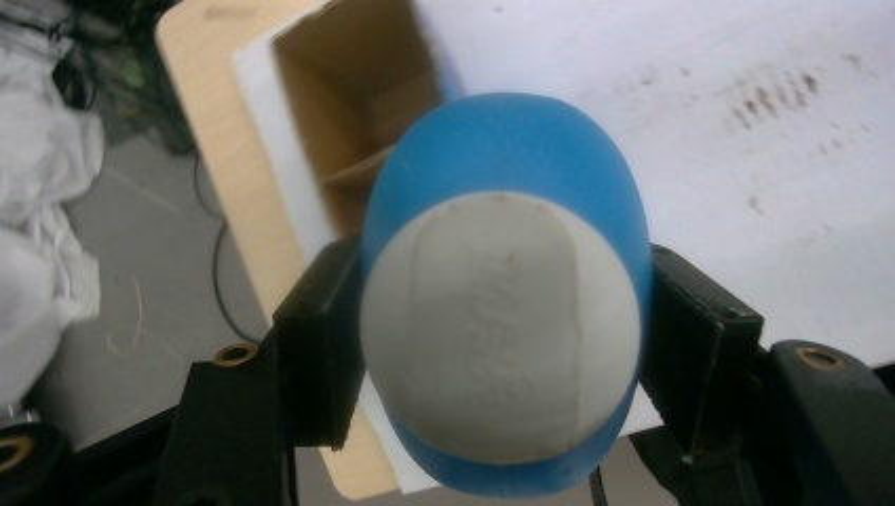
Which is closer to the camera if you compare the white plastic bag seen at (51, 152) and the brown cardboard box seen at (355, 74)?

the brown cardboard box

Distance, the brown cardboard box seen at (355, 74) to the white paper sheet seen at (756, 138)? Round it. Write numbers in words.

thirteen inches

